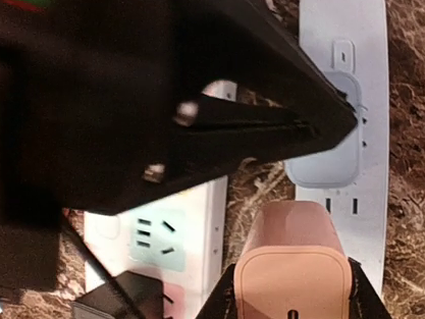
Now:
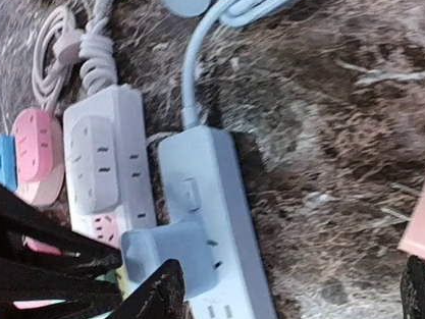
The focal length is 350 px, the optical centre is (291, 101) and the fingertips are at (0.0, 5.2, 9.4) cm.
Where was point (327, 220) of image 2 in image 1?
out of view
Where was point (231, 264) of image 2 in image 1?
[379, 148]
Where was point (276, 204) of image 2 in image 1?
[410, 99]
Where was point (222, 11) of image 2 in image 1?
out of view
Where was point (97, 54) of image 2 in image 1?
out of view
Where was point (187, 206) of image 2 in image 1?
[337, 68]
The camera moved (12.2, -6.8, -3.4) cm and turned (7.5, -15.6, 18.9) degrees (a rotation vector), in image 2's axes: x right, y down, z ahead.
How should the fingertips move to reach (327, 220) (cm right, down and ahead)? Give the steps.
Same point in image 1: out of view, so can't triangulate
Estimated depth ~ 18.5 cm
Right of the camera ~ 2.0 cm
Down from the camera ~ 6.6 cm
From the fingertips = (right, down, depth) - fingertips = (2.0, 6.6, 18.5) - (0.0, 5.2, 9.4) = (2.0, 1.4, 9.1) cm
Between the fingers? no
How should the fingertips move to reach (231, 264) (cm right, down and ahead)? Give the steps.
Same point in image 1: (379, 148)
Lens distortion: noticeable, but triangulation still works here
With the camera's turn undone = (379, 148) rotated by (-7.5, 15.6, -18.9) degrees = (513, 151)
Shift in x = 513 - 231 = 282 px
Pixels from centre = 513 - 291 = 222 px
Depth = (focal length * move right - pixels from centre * move ahead) / shift = (350 * 12.2 - 222 * (-3.4)) / 282 = (4270 - (-754.8)) / 282 = 5024.8 / 282 = 17.8 cm
Right of the camera ~ -3.3 cm
Down from the camera ~ 9.0 cm
From the fingertips = (right, down, depth) - fingertips = (-3.3, 9.0, 17.8) - (0.0, 5.2, 9.4) = (-3.3, 3.8, 8.4) cm
Between the fingers? no
